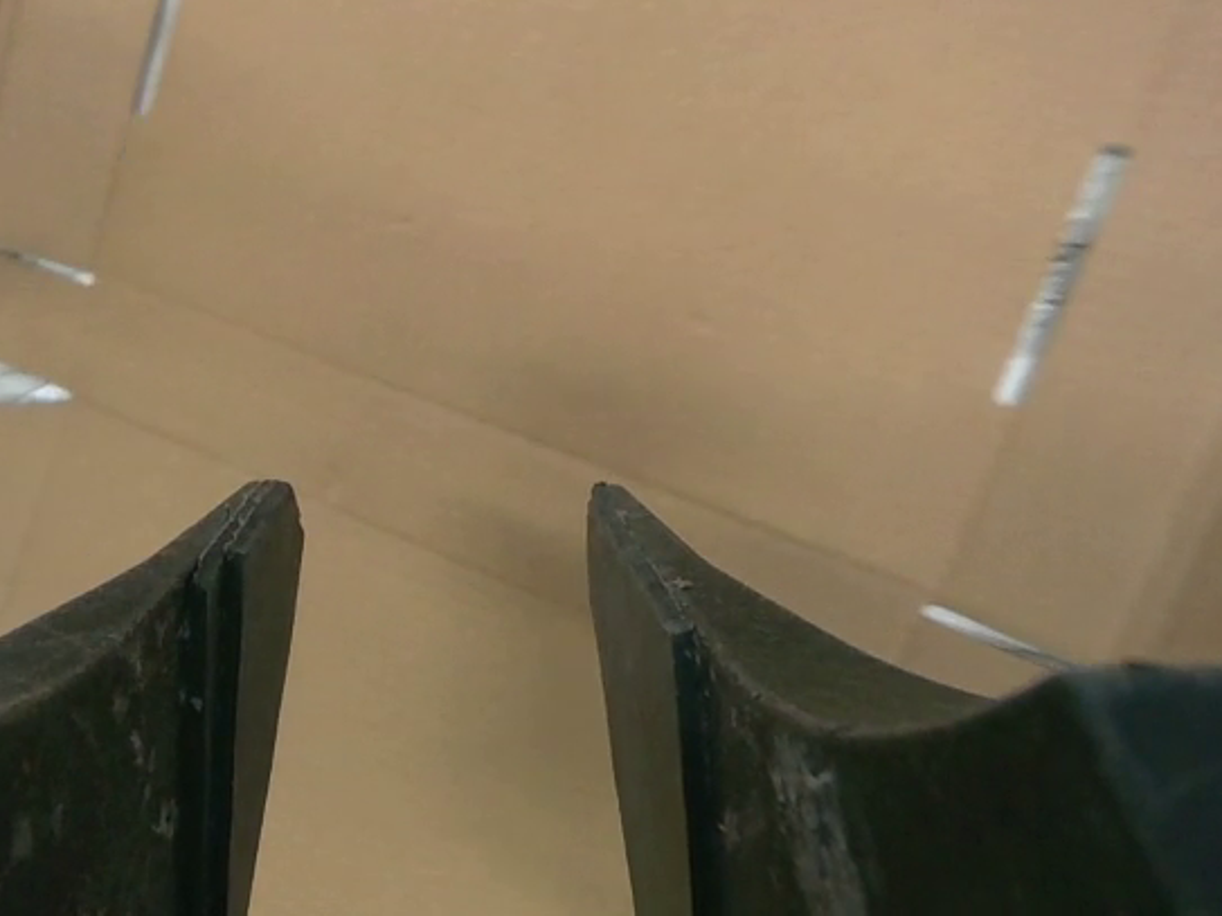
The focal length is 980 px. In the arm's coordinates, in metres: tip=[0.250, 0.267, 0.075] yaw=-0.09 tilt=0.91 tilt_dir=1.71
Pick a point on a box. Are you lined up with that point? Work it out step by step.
Box: pixel (505, 172)
Going straight down, the gripper lands at: (534, 470)
Gap right in the image ≈ -0.005 m
Gap up in the image ≈ 0.063 m
Image right, in the arm's axes = (cos(yaw), sin(yaw)) = (cos(-0.09), sin(-0.09)) = (0.996, -0.090)
Image up, in the arm's axes = (-sin(yaw), cos(yaw)) = (0.090, 0.996)
Move = gap right × image right + gap up × image up = -0.005 × (0.996, -0.090) + 0.063 × (0.090, 0.996) = (0.001, 0.063) m
Goal = tip + move = (0.250, 0.267) + (0.001, 0.063) = (0.251, 0.330) m
Distance to move = √(0.001² + 0.063²) = 0.063 m
Lined up (within 0.02 m)? 0.063 ≥ 0.02, so no
